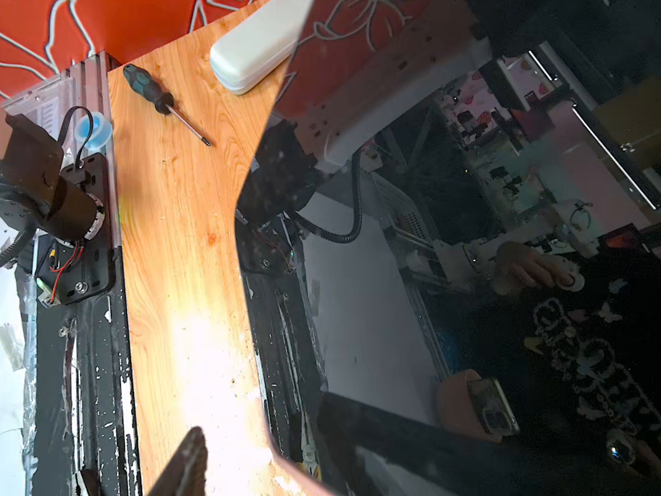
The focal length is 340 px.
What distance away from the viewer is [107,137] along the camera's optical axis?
1.492ft

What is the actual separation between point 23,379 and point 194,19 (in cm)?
57.1

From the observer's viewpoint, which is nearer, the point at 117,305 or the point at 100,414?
the point at 100,414

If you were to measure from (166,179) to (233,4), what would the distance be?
0.34 meters

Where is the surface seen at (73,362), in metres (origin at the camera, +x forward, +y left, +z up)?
(0.338, 0.291, -0.121)

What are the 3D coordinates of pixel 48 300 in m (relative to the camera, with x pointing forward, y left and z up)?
(0.332, 0.318, -0.055)

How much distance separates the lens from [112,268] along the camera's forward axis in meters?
0.38

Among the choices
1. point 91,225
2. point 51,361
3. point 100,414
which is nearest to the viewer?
point 100,414

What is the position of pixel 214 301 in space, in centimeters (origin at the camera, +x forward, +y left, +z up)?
(35.3, 12.9, -5.4)

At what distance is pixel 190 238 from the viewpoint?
0.38m

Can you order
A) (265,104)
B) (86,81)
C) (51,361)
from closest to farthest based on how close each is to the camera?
(51,361), (265,104), (86,81)

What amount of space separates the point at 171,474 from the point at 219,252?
32.0 centimetres

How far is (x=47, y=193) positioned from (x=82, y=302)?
0.13m

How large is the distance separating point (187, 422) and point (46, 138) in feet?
0.99

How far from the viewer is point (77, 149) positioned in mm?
441

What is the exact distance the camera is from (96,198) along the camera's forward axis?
1.351 ft

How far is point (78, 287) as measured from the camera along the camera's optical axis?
0.36 m

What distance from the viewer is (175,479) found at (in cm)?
6.9

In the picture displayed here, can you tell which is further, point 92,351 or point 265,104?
point 265,104

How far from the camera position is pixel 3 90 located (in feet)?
1.69

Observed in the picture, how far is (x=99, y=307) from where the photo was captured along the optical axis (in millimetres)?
363

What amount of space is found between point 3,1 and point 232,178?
17.17 inches

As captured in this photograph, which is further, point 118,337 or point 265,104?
point 265,104
